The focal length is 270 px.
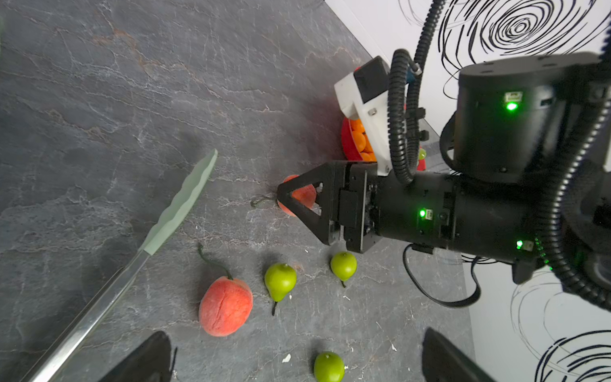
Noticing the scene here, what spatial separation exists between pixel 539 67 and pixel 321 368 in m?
0.288

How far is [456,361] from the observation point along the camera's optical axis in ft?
0.250

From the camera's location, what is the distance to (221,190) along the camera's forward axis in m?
0.255

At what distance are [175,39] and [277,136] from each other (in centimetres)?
13.6

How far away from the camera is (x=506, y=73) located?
143mm

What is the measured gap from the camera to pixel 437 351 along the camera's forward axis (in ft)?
0.276

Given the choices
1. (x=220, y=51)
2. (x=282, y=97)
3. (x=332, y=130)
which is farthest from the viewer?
(x=332, y=130)

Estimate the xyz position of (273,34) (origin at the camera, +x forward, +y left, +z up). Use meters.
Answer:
(0.357, 0.043, 0.194)

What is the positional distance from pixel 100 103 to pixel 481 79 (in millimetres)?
252

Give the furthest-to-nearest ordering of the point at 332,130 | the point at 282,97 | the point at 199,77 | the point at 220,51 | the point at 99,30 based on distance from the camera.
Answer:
the point at 332,130 → the point at 282,97 → the point at 220,51 → the point at 199,77 → the point at 99,30

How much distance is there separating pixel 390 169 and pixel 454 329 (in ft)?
1.806

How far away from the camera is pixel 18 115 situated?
0.162 meters

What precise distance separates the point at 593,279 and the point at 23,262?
0.315m

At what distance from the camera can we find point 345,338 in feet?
1.120

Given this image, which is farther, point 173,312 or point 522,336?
point 522,336

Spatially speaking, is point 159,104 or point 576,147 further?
point 159,104

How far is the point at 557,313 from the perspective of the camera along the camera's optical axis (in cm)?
64.7

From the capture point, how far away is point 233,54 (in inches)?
11.78

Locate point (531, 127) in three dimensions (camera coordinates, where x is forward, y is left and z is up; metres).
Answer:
(0.147, -0.120, 0.032)

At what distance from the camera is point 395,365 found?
16.22 inches

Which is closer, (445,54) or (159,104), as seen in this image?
(159,104)

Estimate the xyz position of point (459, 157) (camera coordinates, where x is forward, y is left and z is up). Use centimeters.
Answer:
(18.2, -10.2, 2.1)

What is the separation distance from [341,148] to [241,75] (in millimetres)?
185
